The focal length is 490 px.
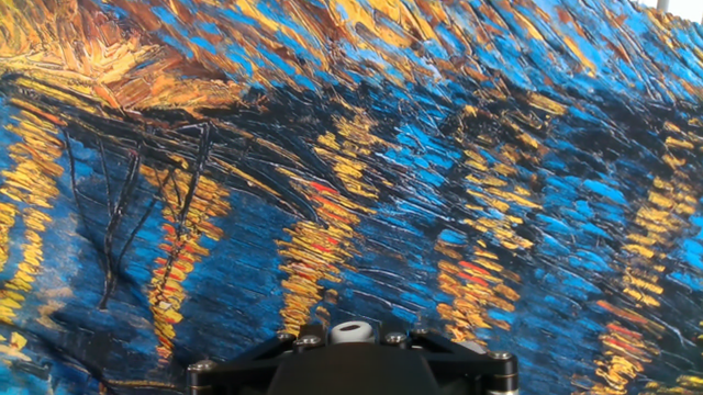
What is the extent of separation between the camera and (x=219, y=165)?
17.40 inches

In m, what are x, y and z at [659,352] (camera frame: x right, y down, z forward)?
(0.274, 0.134, 0.447)

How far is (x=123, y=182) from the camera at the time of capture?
440mm

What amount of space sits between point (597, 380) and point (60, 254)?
49.2 centimetres

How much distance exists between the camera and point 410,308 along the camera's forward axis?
17.64 inches

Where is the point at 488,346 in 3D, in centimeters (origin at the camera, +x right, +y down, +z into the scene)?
(11.9, 12.8, 44.6)

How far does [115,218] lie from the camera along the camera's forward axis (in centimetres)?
43.9

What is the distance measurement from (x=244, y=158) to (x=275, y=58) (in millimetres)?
92

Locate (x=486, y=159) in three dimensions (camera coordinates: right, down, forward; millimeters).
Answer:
(116, -40, 444)

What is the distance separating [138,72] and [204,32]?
0.223ft

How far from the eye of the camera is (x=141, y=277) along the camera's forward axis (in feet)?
1.446

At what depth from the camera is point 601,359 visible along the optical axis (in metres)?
0.448

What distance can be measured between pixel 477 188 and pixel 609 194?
4.64 inches

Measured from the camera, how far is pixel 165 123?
0.439 m

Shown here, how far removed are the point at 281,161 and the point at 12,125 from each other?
238mm

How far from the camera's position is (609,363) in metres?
0.448

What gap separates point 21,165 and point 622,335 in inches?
21.90

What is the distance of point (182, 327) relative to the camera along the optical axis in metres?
0.440
